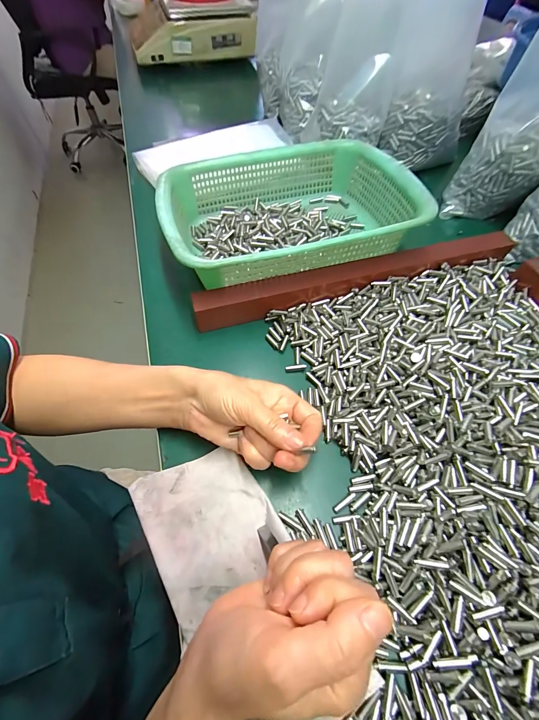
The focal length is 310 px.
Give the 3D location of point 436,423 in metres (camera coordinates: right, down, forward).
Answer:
(0.142, 0.055, 0.266)

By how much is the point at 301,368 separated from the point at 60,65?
2.367 m

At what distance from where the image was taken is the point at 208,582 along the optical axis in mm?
218

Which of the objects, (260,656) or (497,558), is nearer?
(260,656)

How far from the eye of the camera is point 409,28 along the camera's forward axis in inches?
18.00

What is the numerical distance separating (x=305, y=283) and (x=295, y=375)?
0.102 m

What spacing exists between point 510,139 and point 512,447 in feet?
1.319

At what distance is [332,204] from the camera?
47.4cm

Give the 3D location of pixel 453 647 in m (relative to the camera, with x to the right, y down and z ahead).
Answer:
(0.112, 0.176, 0.190)

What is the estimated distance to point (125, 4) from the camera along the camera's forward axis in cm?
106.8

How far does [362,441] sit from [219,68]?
3.413 ft

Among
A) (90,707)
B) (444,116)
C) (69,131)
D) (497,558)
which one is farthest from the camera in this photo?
(69,131)

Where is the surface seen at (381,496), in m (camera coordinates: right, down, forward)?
(0.089, 0.109, 0.247)

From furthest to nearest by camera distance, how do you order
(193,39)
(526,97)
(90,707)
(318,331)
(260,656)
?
(193,39) > (526,97) > (318,331) > (90,707) > (260,656)

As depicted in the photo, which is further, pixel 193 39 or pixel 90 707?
pixel 193 39

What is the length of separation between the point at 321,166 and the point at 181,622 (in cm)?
54.0

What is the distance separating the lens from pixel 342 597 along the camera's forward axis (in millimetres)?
141

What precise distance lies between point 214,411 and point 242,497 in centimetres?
7.7

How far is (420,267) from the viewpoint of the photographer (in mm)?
368

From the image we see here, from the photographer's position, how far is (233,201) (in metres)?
0.455

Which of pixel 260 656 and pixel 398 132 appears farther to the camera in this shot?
pixel 398 132

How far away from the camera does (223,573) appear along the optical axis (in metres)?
0.222

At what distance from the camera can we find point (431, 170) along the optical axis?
56.0cm
